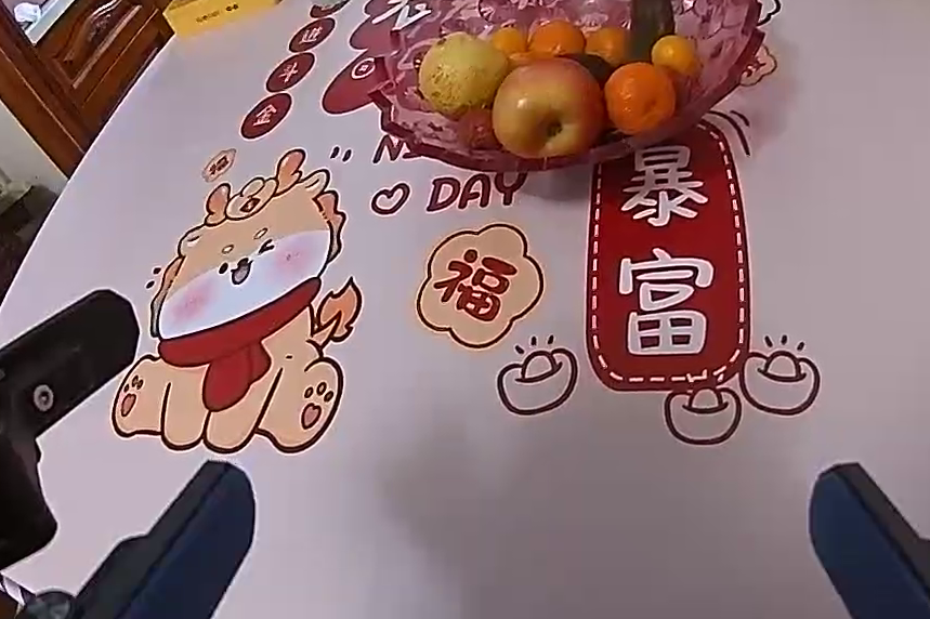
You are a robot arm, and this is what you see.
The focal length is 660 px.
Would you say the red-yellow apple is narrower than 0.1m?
Yes.
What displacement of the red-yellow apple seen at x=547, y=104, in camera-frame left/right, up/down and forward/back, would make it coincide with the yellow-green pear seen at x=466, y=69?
0.051m to the left; 0.035m up; 0.042m forward.
